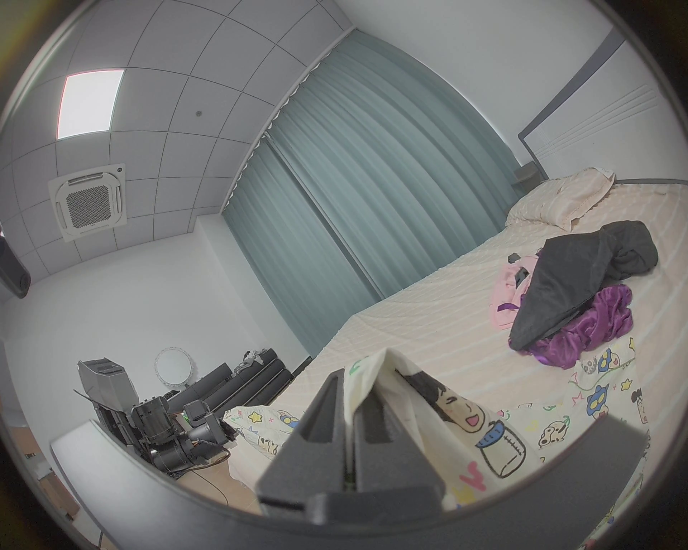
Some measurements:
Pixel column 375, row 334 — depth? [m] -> 0.97 m
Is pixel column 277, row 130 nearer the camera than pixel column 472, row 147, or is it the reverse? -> pixel column 472, row 147
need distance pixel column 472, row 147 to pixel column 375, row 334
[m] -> 1.63 m
